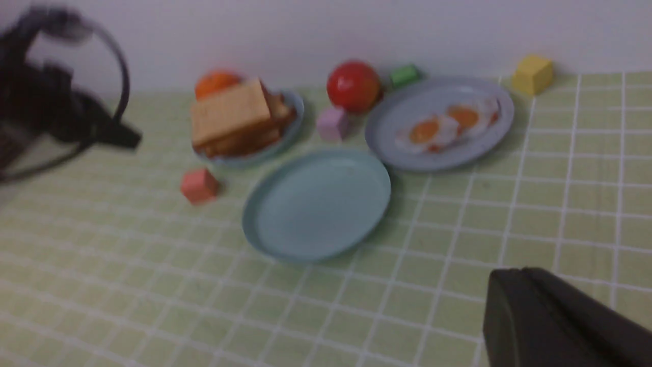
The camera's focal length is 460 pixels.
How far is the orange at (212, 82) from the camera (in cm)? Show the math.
Real size ≈ 7.1 cm
Opposite edges: (195, 90), (234, 74)
Size in pixels = √((234 - 195)² + (90 - 74)²) = 42 px
Distance = focal length · real size / size in pixels = 460 · 7.1 / 42 = 77.8 cm
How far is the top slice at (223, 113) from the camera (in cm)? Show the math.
Real size ≈ 11.4 cm
Opposite edges: (192, 125), (266, 98)
Size in pixels = √((266 - 192)² + (125 - 98)²) = 79 px
Distance = focal length · real size / size in pixels = 460 · 11.4 / 79 = 66.4 cm
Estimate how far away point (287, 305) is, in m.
0.482
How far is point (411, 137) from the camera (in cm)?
59.1
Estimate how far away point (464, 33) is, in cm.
60.9
